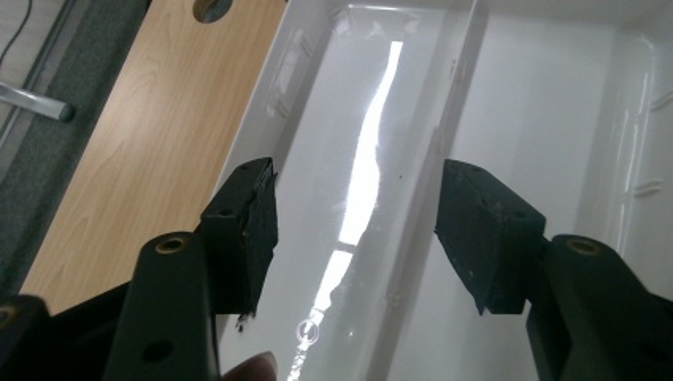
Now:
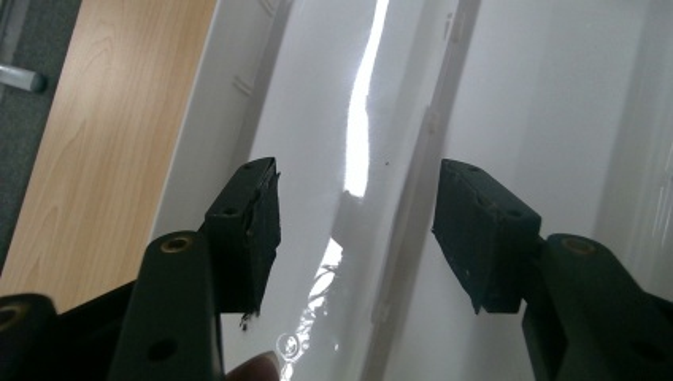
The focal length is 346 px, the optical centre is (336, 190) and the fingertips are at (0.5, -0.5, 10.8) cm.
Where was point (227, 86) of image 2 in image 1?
[272, 108]
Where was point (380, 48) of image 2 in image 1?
[393, 85]
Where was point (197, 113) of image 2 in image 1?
[244, 127]
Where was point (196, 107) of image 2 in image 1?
[244, 122]
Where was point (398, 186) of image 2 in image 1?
[409, 196]
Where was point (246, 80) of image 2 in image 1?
[286, 105]
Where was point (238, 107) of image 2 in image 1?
[277, 127]
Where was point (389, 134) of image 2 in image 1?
[403, 153]
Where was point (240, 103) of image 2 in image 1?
[279, 124]
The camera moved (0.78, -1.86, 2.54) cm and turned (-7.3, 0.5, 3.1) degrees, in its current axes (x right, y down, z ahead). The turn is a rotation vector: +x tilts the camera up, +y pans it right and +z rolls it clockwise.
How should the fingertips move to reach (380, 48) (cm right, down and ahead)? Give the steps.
Same point in image 1: (393, 85)
Lens distortion: small
Corrected for the turn = (393, 85) rotated by (7.3, -0.5, -3.1) degrees = (385, 32)
Parallax in y = 32 - 48 = -16 px
Pixels from centre = 32 - 190 = -158 px
Depth = (focal length * move down - pixels from centre * move ahead) / parallax = (346 * (-1.86) - (-158) * 2.54) / (-16) = (-643.56 - (-401.32)) / (-16) = -242.24 / (-16) = 15.1 cm
Right of the camera = (x - centre x) * depth / focal length = (380 - 336) * 15.1 / 346 = 1.9 cm
Down from the camera = (y - centre y) * depth / focal length = (48 - 190) * 15.1 / 346 = -6.2 cm
From the fingertips = (right, down, depth) - fingertips = (1.9, -6.2, 15.1) - (0.5, -0.5, 10.8) = (1.4, -5.7, 4.3) cm
Between the fingers? no
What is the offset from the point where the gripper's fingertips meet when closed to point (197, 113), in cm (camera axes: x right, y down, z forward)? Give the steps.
Same point in image 1: (244, 127)
Lens distortion: small
Corrected for the turn = (244, 127) rotated by (7.3, -0.5, -3.1) degrees = (233, 85)
Parallax in x = 233 - 197 = 36 px
Pixels from centre = 233 - 336 = -103 px
Depth = (focal length * move right - pixels from centre * move ahead) / parallax = (346 * 0.78 - (-103) * 2.54) / 36 = (269.88 - (-261.62)) / 36 = 531.5 / 36 = 14.8 cm
Right of the camera = (x - centre x) * depth / focal length = (197 - 336) * 14.8 / 346 = -5.9 cm
Down from the camera = (y - centre y) * depth / focal length = (113 - 190) * 14.8 / 346 = -3.3 cm
From the fingertips = (right, down, depth) - fingertips = (-5.9, -3.3, 14.8) - (0.5, -0.5, 10.8) = (-6.4, -2.8, 4.0) cm
Between the fingers? no
